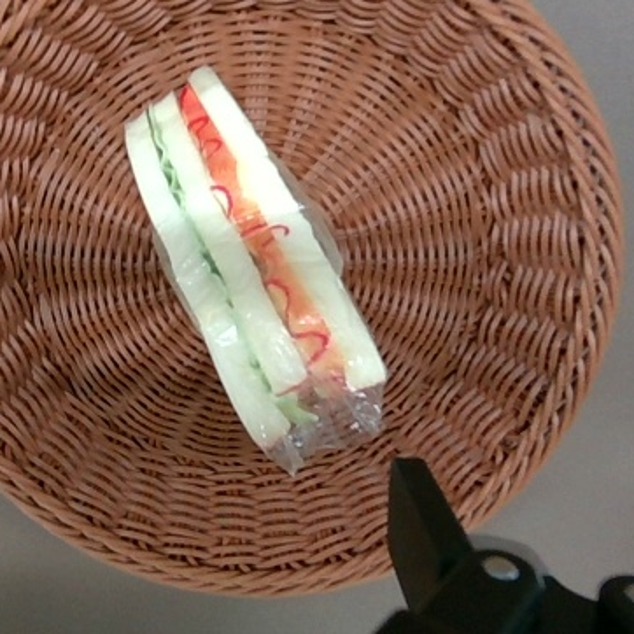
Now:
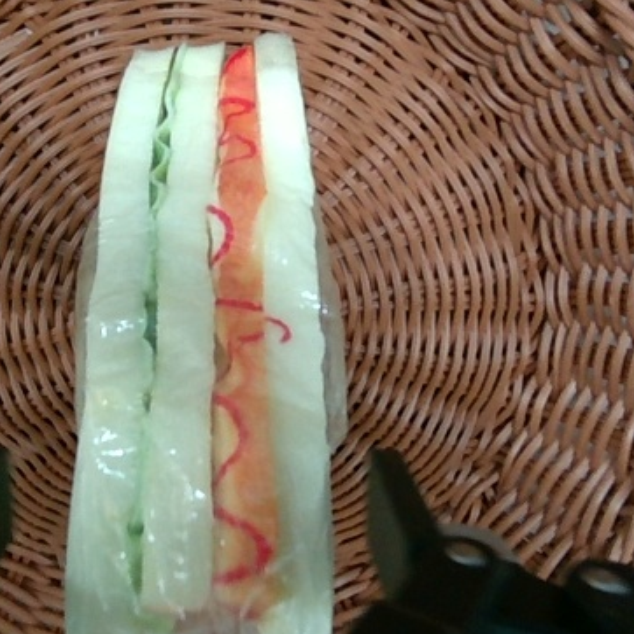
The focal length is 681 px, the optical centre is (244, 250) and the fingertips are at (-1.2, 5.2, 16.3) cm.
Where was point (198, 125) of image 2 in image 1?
[183, 146]
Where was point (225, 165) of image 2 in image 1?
[208, 160]
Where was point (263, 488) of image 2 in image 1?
[309, 311]
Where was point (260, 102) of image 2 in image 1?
[209, 113]
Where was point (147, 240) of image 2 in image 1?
[187, 224]
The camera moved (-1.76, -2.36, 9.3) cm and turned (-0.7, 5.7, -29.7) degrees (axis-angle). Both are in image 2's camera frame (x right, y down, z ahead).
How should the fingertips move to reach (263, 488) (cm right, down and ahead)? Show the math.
In image 1: (309, 311)
Lens distortion: small
Without the rotation = (309, 311) rotated by (0.7, -5.7, 29.7) degrees = (208, 310)
Parallax in y = 310 - 488 = -178 px
Pixels from centre = 310 - 250 = 60 px
Depth = (focal length · move down - pixels from centre · move ahead) / parallax = (681 · (-2.36) - 60 · 9.3) / (-178) = (-1607.16 - 558) / (-178) = -2165.16 / (-178) = 12.2 cm
Right of the camera = (x - centre x) · depth / focal length = (263 - 244) · 12.2 / 681 = 0.3 cm
Down from the camera = (y - centre y) · depth / focal length = (488 - 250) · 12.2 / 681 = 4.3 cm
Offset = (right, down, depth) - fingertips = (0.3, 4.3, 12.2) - (-1.2, 5.2, 16.3) = (1.5, -0.9, -4.1) cm
If I closed now, would that point be between the fingertips? maybe
